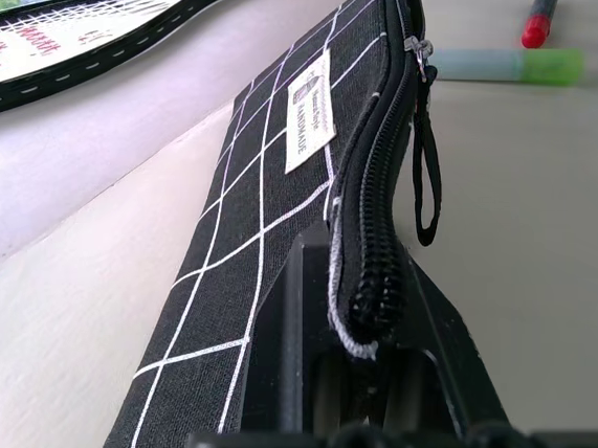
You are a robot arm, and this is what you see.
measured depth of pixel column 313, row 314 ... 6.5 centimeters.
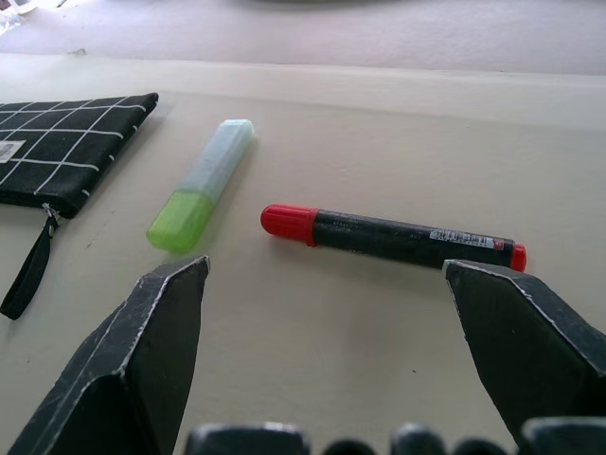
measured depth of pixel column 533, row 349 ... 6.6 centimeters.
